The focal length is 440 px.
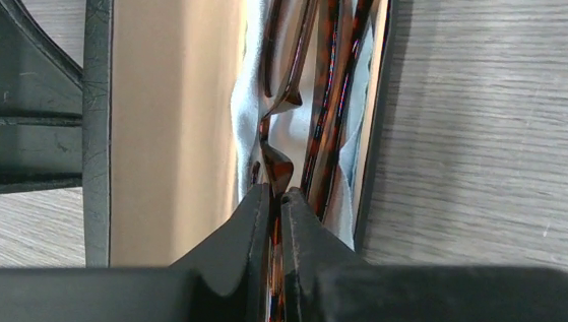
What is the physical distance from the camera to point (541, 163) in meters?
0.141

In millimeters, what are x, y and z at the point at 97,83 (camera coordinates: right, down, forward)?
(-58, -24, 136)

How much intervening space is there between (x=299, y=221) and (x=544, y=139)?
0.088 metres

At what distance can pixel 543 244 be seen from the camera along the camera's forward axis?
0.475 ft

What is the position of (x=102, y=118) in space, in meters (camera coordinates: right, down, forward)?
(-0.057, -0.013, 0.136)

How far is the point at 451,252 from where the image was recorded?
15.9 centimetres

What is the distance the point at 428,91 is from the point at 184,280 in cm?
13.7

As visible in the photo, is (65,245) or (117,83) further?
(65,245)

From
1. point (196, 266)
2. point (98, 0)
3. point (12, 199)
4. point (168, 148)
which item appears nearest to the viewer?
point (196, 266)

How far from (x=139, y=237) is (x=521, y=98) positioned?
0.132 m

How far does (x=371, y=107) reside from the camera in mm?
149

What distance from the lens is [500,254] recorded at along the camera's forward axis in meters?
0.152

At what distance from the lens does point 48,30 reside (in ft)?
0.812

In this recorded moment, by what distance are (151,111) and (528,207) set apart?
0.128 m

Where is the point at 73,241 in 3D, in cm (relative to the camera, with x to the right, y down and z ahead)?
(-12.6, 4.8, 26.4)

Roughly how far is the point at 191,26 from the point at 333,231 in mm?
87

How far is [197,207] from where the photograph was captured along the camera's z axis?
158mm

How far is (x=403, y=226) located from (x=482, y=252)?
0.092 ft

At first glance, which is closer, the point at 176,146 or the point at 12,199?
the point at 176,146

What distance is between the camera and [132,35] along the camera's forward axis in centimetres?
13.4

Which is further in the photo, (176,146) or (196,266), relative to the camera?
(176,146)

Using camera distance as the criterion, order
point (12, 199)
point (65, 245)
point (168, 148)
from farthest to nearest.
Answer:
point (12, 199) > point (65, 245) > point (168, 148)

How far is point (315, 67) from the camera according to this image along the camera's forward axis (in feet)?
0.486
